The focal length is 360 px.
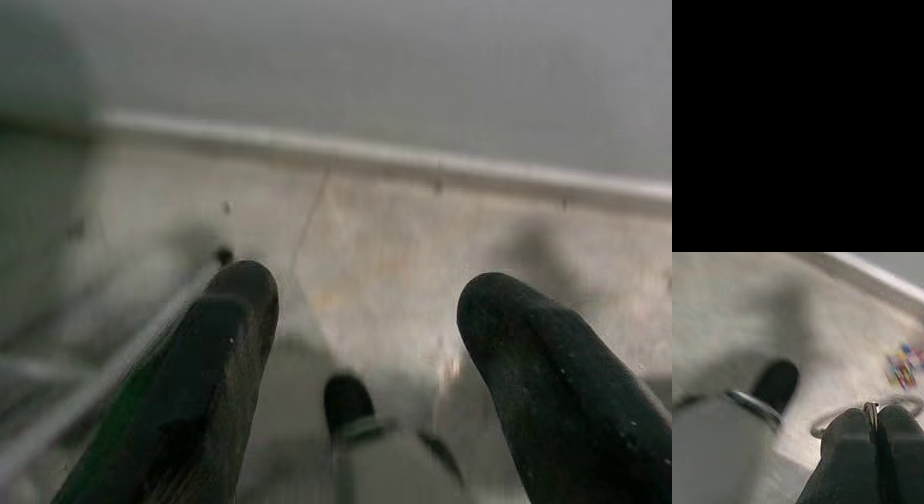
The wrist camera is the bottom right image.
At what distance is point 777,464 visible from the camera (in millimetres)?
658

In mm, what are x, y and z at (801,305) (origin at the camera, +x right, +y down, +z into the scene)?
(6, -128, 655)

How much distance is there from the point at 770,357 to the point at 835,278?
18.2cm

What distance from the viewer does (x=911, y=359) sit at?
0.64 m

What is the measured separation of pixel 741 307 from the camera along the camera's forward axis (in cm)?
66.0

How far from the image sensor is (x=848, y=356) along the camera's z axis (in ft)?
2.14

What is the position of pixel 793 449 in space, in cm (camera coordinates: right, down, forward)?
(-0.9, 13.1, 65.4)

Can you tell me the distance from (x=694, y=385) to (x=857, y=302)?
12.82 inches

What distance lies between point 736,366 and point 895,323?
11.68 inches

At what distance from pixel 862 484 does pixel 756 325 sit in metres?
0.61

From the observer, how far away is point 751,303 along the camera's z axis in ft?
2.16

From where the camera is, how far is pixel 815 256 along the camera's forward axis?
61.0 cm

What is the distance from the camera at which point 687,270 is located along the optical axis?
66.4 cm

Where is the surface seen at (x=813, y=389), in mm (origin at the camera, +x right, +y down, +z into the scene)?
(28, 21, 655)

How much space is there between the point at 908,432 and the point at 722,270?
63.7cm

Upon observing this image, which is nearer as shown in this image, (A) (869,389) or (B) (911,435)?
(B) (911,435)

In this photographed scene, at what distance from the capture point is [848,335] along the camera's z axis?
651 mm

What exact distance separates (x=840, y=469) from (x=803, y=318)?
0.60 metres

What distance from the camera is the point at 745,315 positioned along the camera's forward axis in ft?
2.17
